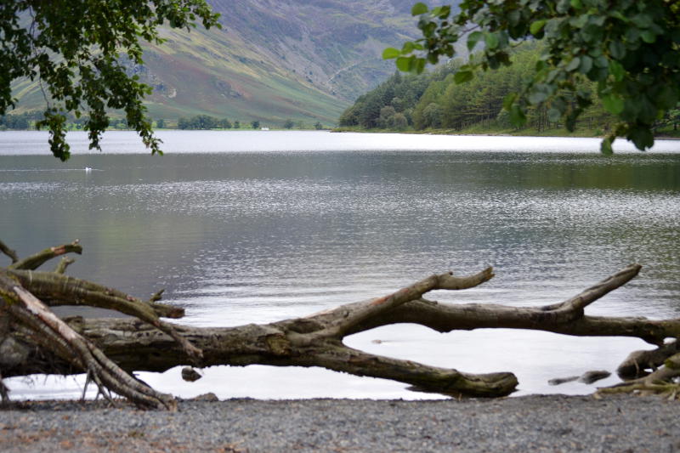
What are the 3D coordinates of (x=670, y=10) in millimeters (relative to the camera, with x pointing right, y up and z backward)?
(2891, 1890, -6625)

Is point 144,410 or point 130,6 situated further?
point 130,6

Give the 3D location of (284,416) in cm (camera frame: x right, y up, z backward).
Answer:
(-84, -287, -1139)

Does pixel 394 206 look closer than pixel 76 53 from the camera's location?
No

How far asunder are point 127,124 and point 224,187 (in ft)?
185

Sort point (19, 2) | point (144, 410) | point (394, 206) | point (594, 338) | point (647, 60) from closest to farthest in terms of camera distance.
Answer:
point (647, 60) → point (144, 410) → point (19, 2) → point (594, 338) → point (394, 206)

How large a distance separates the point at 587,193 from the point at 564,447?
5468 centimetres

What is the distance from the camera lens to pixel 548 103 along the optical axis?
5.88 m

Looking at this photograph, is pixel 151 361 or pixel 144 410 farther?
pixel 151 361

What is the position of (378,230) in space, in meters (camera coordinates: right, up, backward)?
(2.12, -0.23, -41.53)

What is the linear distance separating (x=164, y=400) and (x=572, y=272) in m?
20.8

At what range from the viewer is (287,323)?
554 inches

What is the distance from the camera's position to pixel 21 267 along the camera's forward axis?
15180mm

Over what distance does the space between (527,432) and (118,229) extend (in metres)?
35.7

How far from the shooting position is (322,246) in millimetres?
36219

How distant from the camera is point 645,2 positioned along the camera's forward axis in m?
5.66

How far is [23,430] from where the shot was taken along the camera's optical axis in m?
9.91

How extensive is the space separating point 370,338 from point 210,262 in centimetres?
1377

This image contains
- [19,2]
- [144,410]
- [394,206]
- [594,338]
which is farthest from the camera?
[394,206]

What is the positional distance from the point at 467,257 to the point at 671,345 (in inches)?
653

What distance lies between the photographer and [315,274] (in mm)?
29234

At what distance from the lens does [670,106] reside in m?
5.99

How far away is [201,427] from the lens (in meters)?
10.4
